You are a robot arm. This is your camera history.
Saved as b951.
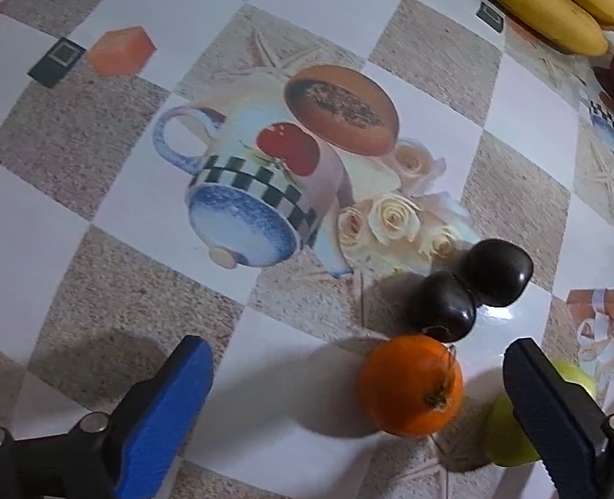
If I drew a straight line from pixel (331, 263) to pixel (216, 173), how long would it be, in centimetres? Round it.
5
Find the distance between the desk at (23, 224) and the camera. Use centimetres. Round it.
13
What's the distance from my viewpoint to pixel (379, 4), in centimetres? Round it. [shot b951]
18
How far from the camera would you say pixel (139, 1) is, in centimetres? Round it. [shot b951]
15
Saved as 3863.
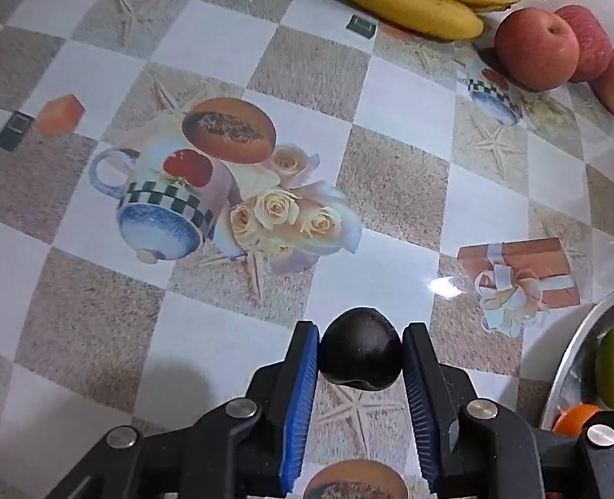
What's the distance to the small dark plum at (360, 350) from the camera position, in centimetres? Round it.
11
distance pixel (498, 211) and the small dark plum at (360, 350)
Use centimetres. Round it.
17
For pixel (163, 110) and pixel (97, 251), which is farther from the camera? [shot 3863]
pixel (163, 110)
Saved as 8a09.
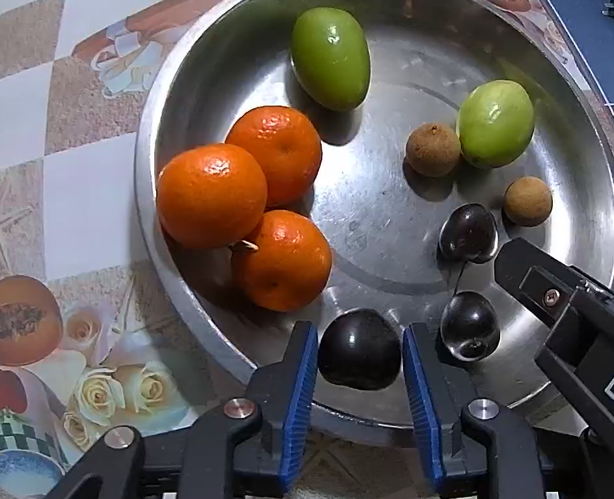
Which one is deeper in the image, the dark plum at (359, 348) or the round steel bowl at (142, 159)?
round steel bowl
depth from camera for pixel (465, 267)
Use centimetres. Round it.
17
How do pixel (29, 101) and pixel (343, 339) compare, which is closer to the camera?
pixel (343, 339)
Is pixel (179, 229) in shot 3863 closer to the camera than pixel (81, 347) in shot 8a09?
Nope.
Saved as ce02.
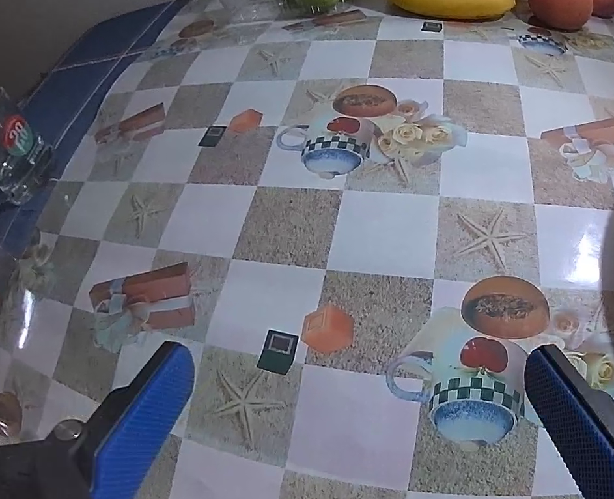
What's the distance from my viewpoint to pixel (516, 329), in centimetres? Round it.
20
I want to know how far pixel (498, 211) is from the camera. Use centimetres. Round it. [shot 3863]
23
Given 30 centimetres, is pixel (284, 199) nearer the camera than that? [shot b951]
Yep.
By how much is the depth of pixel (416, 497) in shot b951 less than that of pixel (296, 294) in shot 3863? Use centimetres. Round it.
5
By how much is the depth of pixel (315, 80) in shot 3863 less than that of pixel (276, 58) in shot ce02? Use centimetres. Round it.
14
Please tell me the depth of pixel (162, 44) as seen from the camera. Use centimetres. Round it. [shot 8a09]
18
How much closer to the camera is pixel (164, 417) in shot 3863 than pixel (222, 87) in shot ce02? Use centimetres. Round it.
20
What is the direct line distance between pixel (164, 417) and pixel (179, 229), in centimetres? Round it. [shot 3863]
9
